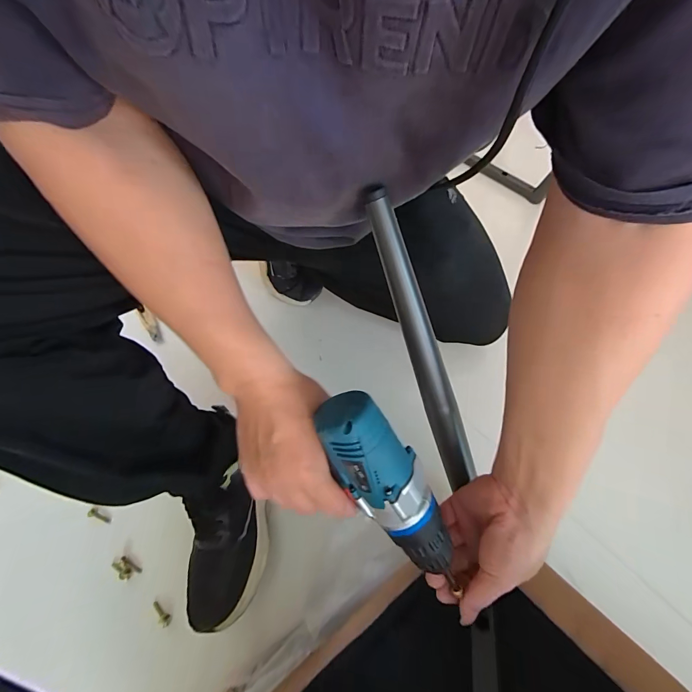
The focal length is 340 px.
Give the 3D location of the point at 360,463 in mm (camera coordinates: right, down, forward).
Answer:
(10, 84, 246)

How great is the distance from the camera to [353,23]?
0.547 feet

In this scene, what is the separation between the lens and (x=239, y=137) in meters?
0.198

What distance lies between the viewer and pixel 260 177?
22.3 cm

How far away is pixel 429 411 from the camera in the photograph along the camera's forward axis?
1.122 ft

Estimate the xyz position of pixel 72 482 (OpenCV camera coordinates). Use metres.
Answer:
(-0.248, 0.124, 0.313)

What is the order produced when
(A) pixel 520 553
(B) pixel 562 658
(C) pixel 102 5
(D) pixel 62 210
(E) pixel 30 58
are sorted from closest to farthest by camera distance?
(C) pixel 102 5 → (E) pixel 30 58 → (D) pixel 62 210 → (A) pixel 520 553 → (B) pixel 562 658

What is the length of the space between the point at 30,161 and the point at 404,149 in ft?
0.789

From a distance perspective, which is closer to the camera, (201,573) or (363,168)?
(363,168)

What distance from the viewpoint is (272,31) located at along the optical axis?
16.9cm

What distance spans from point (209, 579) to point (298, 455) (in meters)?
0.314

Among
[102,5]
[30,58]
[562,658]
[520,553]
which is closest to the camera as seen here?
[102,5]

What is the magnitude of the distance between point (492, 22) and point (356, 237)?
21.3 cm

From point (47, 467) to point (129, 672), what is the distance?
1.097ft

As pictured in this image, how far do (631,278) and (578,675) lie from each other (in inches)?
16.11

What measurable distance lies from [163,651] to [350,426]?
1.550 feet

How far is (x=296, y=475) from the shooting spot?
265 mm

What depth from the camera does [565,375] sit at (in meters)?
0.245

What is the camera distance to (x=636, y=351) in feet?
0.741

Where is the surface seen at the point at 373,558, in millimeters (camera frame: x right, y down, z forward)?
(34, 261, 423)

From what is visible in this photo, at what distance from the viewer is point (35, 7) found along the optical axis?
15.5 cm

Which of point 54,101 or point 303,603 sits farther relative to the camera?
point 303,603

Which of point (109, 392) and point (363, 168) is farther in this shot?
point (109, 392)
